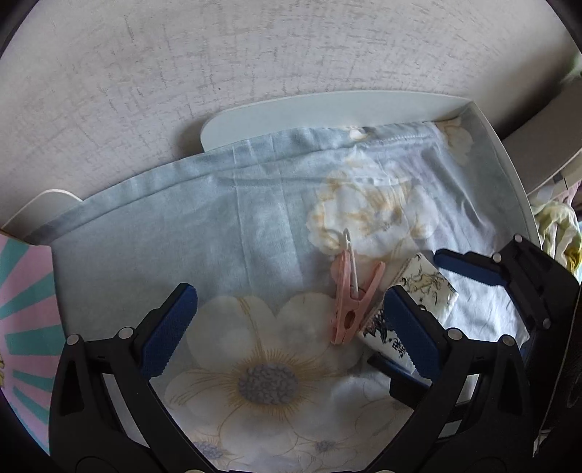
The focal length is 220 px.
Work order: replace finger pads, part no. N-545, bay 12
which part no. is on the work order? N-545
Give the depth of the floral cloth located at [255, 225] relative to the camera. I need it in meters. 0.127 meters
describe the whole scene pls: A grey-blue cloth printed with pale flowers lies flat, with pale curved surfaces behind it. A small pink clip sits on the cloth beside a white object with black markings, which is by the right gripper finger. A pink and teal striped item shows at the left edge, and patterned material is partly visible at the right.
What is the depth value of the pink clothespin located at [351, 298] (meters)? 0.115 meters
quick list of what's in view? A grey-blue floral cloth, a pink clothespin-like clip, a white object with black markings, a pink and teal striped item, some patterned material at the right edge, and black gripper fingers with blue pads.
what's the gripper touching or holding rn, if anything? a white object with black markings
